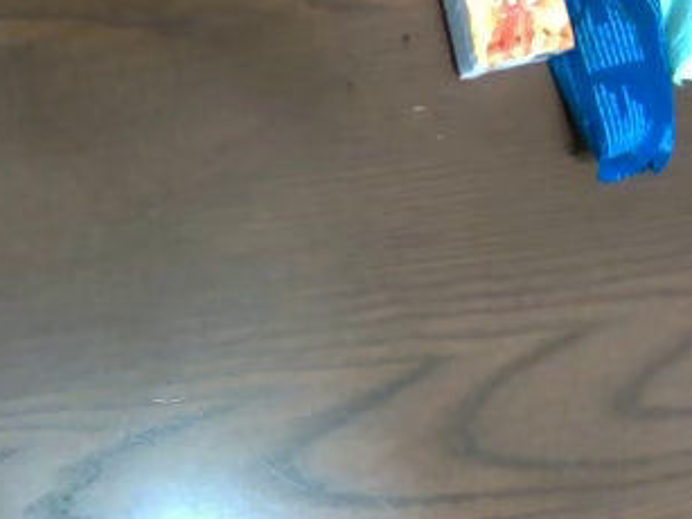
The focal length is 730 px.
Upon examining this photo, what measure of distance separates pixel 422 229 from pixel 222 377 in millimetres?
129

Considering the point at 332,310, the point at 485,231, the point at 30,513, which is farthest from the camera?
the point at 485,231

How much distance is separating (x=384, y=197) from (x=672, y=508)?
0.797 feet

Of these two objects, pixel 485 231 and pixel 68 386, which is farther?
pixel 485 231

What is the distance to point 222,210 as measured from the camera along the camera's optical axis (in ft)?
1.18

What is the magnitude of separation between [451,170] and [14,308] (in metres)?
0.23

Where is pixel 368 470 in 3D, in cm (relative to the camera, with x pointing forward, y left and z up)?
(38.1, -1.1, -10.9)

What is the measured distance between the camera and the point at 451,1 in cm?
39.0

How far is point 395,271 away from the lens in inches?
15.33

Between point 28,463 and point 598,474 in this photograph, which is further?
point 598,474

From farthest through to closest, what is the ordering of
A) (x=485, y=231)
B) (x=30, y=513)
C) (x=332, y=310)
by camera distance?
(x=485, y=231) > (x=332, y=310) > (x=30, y=513)

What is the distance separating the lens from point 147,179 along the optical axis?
0.35 metres

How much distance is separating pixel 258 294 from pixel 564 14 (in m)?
0.20

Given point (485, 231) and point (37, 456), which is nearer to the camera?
point (37, 456)

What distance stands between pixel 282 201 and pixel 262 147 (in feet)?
0.09

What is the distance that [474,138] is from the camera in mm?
407

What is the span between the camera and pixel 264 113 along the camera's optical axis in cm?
36.9

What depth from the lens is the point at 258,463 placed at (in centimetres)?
36.1

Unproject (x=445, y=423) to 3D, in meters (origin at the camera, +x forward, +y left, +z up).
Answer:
(0.397, -0.051, -0.086)

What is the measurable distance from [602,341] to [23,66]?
0.34 meters

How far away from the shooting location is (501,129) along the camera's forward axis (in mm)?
412

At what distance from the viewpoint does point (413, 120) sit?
39.5 cm

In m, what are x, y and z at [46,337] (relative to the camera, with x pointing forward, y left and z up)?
(0.328, 0.142, -0.036)
